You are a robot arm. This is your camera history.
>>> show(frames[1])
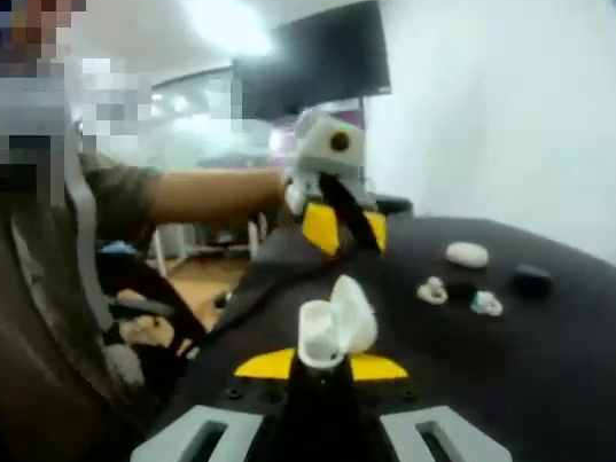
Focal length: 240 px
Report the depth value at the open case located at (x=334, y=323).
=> Approximately 0.4 feet
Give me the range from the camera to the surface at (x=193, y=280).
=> Approximately 7.6 feet
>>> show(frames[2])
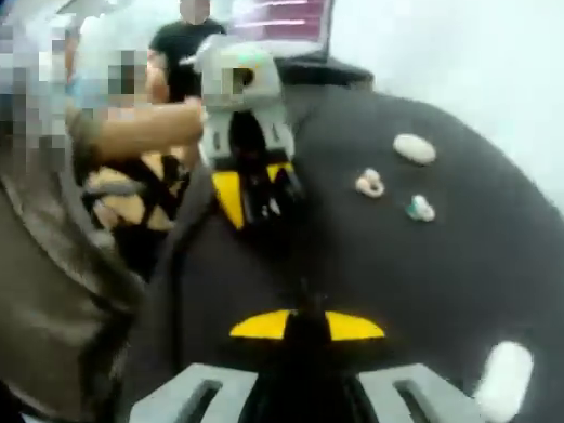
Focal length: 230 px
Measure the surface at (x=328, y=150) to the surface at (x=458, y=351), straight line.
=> Approximately 0.9 feet
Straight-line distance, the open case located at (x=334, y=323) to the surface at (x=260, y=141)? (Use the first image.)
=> Approximately 9.3 feet
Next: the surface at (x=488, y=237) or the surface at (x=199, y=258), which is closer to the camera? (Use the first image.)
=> The surface at (x=488, y=237)
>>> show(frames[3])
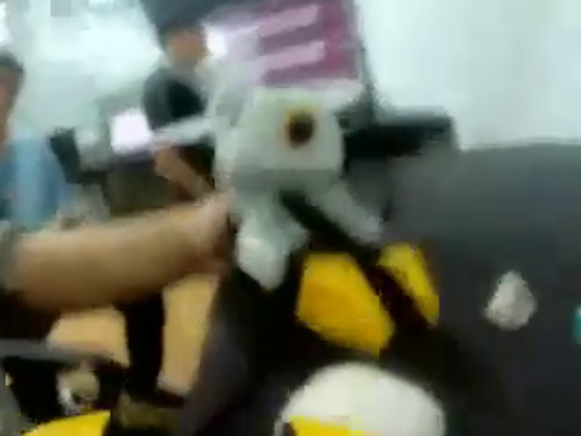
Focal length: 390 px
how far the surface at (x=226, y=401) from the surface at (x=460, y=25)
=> Approximately 4.0 feet
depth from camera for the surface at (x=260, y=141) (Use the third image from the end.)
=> Approximately 8.7 feet
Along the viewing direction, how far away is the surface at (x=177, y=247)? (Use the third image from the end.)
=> Approximately 9.5 feet
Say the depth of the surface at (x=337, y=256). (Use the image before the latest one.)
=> Approximately 0.5 feet
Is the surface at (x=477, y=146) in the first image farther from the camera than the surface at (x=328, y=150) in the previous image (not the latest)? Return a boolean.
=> True
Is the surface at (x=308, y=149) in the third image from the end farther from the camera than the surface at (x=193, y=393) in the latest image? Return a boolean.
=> True
